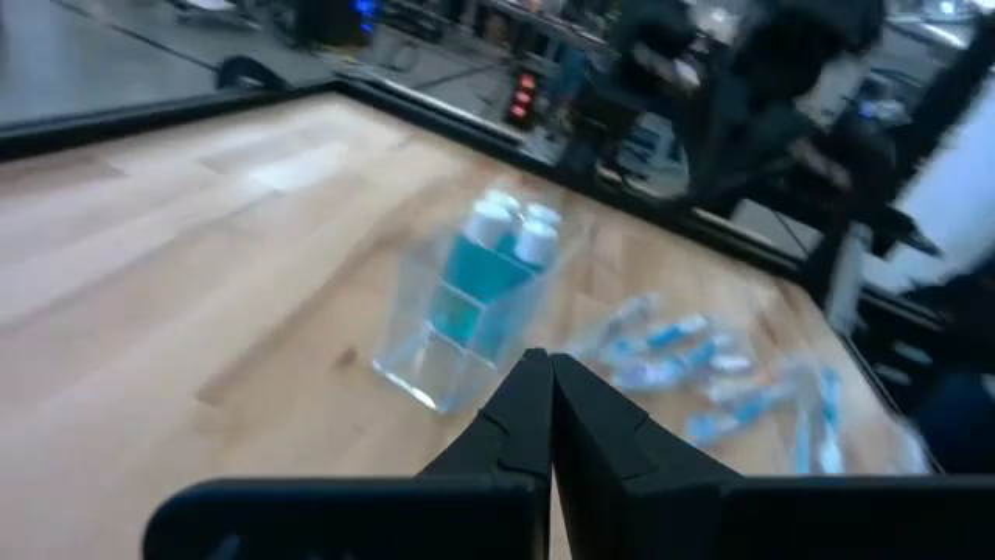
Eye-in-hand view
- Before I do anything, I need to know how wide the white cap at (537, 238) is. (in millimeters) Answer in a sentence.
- To fit around the white cap at (537, 238), the fingers should spread 23mm.
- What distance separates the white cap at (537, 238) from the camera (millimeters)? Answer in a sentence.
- The white cap at (537, 238) has a depth from the camera of 291mm.
